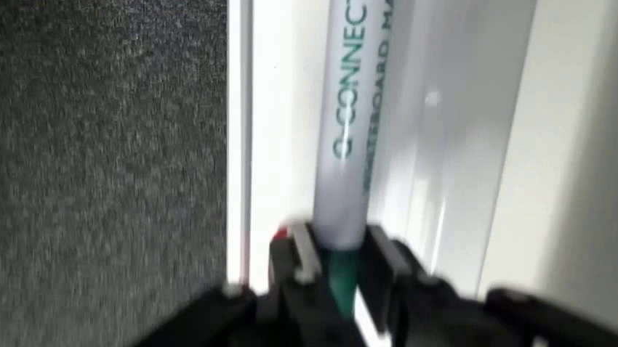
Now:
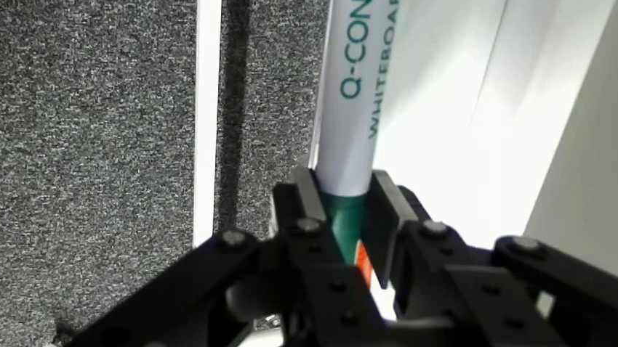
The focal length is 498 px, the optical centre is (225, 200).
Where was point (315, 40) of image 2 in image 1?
hidden
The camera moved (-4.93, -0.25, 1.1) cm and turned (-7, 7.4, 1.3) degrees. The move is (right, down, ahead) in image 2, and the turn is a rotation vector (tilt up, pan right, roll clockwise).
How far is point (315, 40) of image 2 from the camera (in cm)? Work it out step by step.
In image 1: hidden, so can't triangulate
Depth: about 87.5 cm
